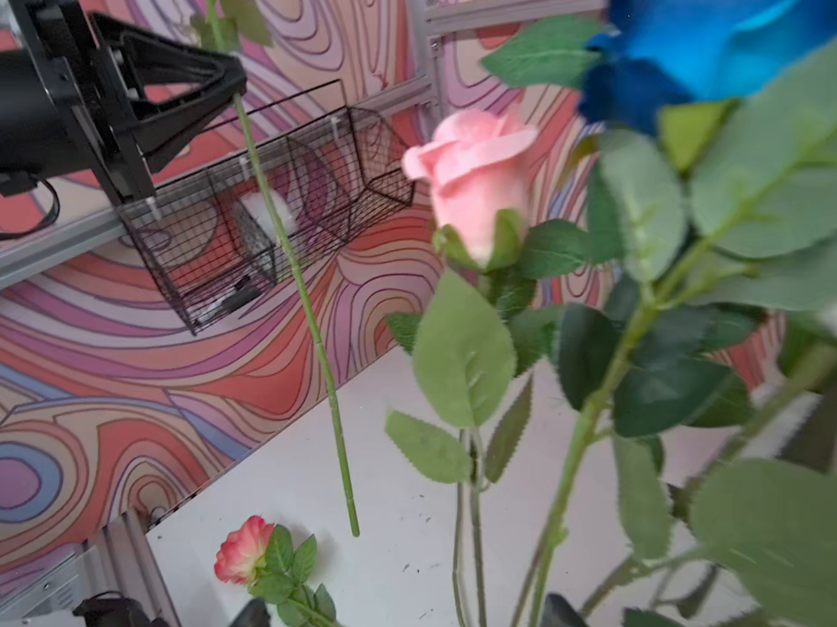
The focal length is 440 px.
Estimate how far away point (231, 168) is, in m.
0.580
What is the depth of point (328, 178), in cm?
67.9
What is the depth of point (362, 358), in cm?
88.9
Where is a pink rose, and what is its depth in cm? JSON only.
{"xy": [473, 162], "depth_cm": 15.5}
